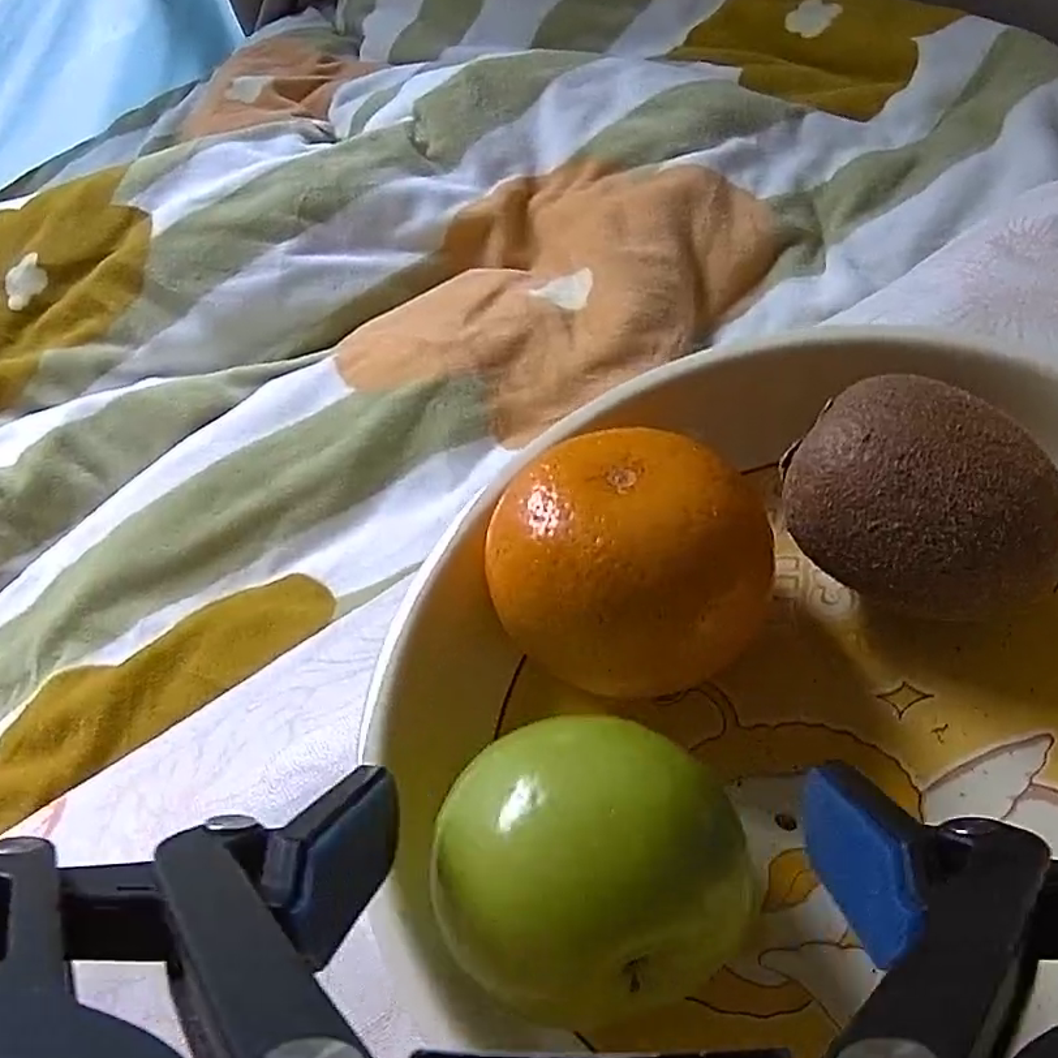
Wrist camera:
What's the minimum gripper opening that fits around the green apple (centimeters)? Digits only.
5.4

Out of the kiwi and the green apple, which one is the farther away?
kiwi

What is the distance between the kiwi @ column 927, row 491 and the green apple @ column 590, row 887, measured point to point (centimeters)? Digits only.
10.0

